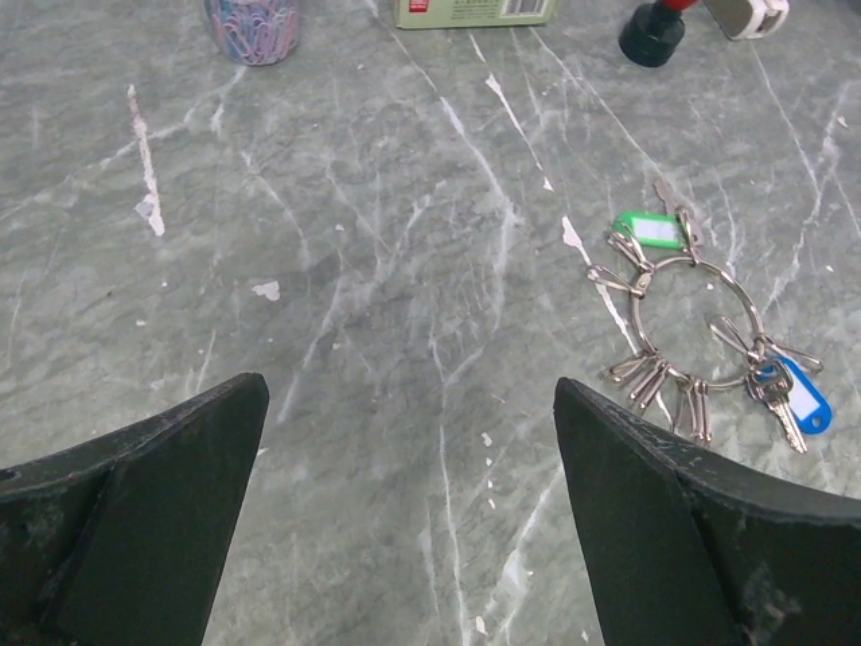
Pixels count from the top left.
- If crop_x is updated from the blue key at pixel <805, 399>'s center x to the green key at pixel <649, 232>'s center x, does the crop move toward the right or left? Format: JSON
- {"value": "left"}
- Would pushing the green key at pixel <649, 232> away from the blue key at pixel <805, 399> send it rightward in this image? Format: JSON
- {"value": "no"}
